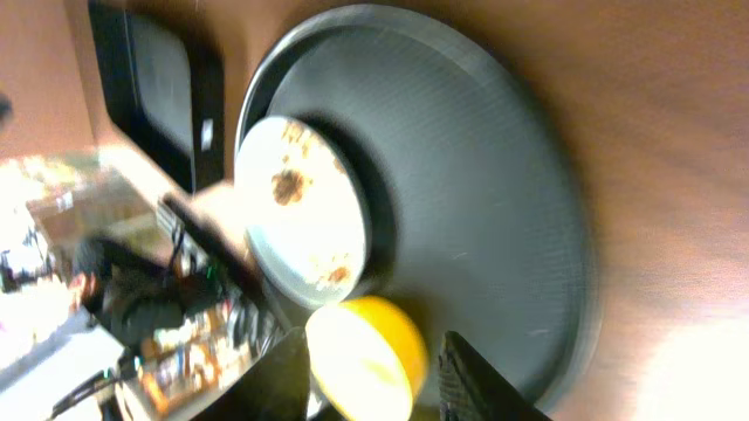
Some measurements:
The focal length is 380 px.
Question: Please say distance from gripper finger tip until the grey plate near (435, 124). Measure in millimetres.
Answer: 195 mm

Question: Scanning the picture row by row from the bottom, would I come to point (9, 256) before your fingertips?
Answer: no

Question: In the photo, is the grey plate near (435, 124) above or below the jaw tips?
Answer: above

